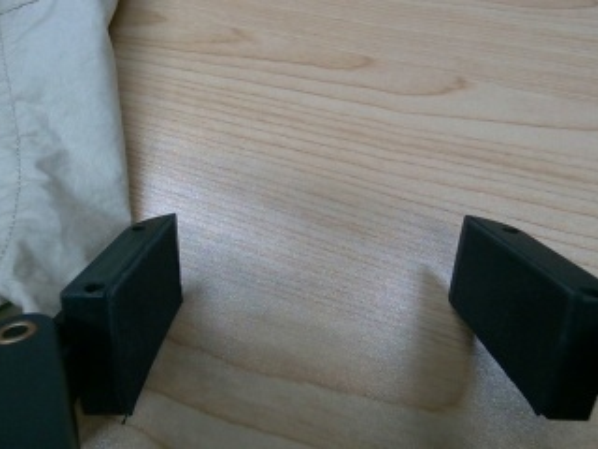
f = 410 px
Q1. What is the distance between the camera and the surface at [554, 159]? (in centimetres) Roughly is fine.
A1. 13cm

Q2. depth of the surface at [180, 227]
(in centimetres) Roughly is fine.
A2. 11cm

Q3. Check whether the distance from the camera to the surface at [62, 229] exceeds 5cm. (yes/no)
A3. yes

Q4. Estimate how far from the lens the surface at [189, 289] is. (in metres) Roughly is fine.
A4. 0.10m

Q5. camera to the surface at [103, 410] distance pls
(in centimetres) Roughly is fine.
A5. 6cm

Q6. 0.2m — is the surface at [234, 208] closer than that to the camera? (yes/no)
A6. yes

